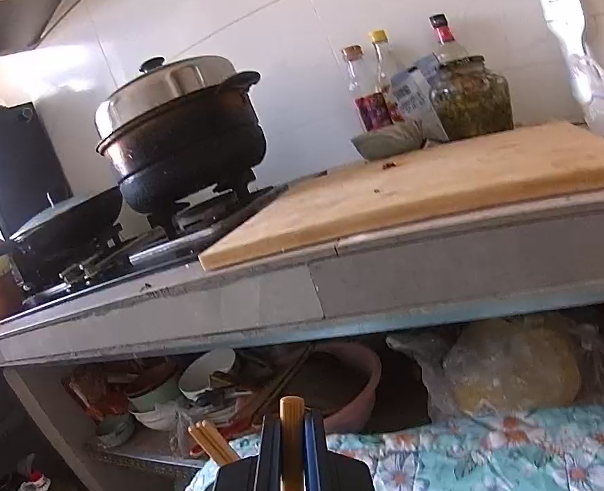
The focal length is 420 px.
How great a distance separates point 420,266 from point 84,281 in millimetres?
638

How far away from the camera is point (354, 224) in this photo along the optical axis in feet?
1.215

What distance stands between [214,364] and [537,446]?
71.2cm

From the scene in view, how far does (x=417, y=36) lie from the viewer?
0.770m

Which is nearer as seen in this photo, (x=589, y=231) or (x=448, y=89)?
(x=589, y=231)

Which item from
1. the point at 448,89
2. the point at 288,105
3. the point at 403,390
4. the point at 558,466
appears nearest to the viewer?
the point at 558,466

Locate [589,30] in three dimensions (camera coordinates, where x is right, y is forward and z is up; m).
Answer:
(0.389, 0.429, 0.320)

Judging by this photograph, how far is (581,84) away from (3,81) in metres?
1.748

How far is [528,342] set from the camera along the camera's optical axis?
50.9 cm

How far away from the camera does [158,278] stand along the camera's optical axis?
0.517 m

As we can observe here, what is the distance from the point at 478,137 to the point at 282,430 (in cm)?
58.7

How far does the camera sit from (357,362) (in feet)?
2.590

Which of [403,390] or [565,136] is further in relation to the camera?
[403,390]

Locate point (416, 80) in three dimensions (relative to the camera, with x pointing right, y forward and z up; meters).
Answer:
(0.201, 0.696, 0.299)

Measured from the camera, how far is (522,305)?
13.17 inches

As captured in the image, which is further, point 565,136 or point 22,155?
point 22,155

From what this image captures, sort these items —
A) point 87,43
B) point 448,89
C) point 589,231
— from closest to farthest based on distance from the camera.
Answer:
point 589,231, point 448,89, point 87,43

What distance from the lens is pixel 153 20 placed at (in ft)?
3.177

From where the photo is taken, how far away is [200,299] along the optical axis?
0.453 m

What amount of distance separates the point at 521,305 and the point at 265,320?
25.1 cm

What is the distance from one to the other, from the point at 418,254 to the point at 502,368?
0.285m

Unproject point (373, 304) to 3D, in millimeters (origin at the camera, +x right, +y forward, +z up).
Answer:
(64, 375, -52)

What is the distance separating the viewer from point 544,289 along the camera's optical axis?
1.007 feet
